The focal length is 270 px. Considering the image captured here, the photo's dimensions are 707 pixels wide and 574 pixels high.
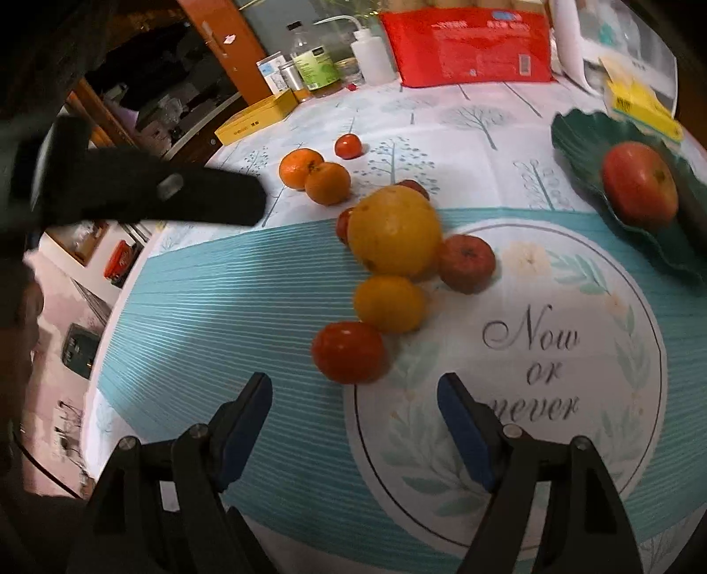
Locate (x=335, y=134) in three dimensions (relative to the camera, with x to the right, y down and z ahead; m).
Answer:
(-0.025, -0.227, 0.311)

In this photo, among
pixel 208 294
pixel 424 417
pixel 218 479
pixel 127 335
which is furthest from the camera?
pixel 127 335

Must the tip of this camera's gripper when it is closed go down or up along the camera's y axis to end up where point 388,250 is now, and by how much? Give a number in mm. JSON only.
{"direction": "up", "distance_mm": 63}

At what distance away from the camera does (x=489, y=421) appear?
0.077 meters

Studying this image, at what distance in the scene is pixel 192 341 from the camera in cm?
20.6

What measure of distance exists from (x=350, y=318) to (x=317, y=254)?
65mm

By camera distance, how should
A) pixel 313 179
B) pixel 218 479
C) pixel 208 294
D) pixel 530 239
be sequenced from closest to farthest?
pixel 218 479 → pixel 530 239 → pixel 313 179 → pixel 208 294

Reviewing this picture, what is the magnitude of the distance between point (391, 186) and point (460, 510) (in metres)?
0.172

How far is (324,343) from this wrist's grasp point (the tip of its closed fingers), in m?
0.023

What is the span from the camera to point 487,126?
0.225 metres

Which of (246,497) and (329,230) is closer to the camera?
(246,497)

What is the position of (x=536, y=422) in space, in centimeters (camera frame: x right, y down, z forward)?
(8.8, 5.7, 9.9)

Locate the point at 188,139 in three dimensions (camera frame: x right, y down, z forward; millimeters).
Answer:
(-892, -887, 1055)

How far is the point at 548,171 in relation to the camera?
16.8 centimetres

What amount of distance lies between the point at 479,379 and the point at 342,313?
0.294 ft

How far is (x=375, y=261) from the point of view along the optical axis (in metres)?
0.139

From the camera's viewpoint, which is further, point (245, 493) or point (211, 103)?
point (211, 103)

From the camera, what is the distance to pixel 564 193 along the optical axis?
153 mm

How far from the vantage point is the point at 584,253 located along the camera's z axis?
0.127m

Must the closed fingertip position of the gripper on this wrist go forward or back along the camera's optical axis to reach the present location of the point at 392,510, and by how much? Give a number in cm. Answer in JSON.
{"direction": "back", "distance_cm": 2.7}

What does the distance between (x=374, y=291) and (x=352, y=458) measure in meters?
0.087

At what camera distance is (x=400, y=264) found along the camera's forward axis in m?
0.135

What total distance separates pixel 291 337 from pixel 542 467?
0.154 metres

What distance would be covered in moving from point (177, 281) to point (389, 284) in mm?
259

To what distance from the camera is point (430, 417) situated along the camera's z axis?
12.1cm

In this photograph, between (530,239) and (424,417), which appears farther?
(530,239)

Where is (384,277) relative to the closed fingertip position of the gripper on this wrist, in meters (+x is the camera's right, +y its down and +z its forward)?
(0.014, -0.050, 0.007)
